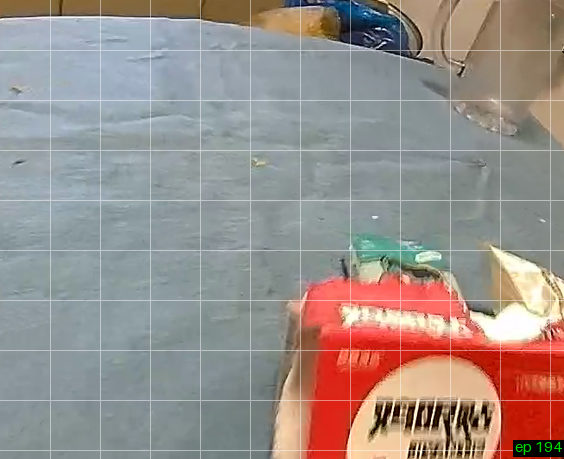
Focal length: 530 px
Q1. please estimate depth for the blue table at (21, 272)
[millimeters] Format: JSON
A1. {"value_mm": 206}

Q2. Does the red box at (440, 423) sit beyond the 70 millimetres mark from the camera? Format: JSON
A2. {"value": true}

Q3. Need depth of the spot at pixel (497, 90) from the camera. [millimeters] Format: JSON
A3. {"value_mm": 479}

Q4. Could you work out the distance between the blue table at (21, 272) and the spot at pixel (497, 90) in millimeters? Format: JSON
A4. {"value_mm": 446}

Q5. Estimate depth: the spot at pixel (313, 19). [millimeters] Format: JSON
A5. {"value_mm": 843}

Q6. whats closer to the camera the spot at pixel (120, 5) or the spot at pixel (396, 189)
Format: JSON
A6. {"value": "spot at pixel (396, 189)"}

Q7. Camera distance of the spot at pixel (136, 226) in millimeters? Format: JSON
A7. {"value_mm": 245}

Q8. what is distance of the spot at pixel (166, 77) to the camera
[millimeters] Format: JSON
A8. {"value_mm": 372}

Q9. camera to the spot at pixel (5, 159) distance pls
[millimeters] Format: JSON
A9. {"value_mm": 261}

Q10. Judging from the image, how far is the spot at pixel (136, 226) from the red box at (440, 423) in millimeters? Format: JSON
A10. {"value_mm": 163}

